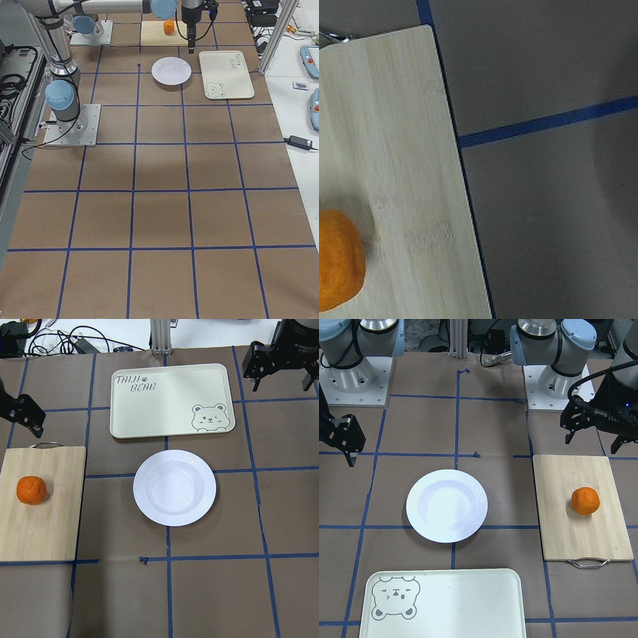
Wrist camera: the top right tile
Q1. between point [623, 85] and point [333, 262] which is further from camera
A1. point [623, 85]

Q2. Camera distance of point [606, 82] in cm?
A2. 46.6 centimetres

Q3. Estimate the camera's range to point [494, 78]. Give it in cm.
A3. 45.5 centimetres

Q4. What's the camera depth reading for point [532, 145] in cm?
A4. 46.2 centimetres

Q5. depth of point [614, 159]
Give it in cm.
A5. 47.1 centimetres

Q6. Where along the depth axis is point [352, 203], counting from the camera in cm?
A6. 43.9 centimetres

Q7. Measure how far point [532, 145] and point [352, 203] are from each other. Give it in cm.
A7. 15.2 centimetres

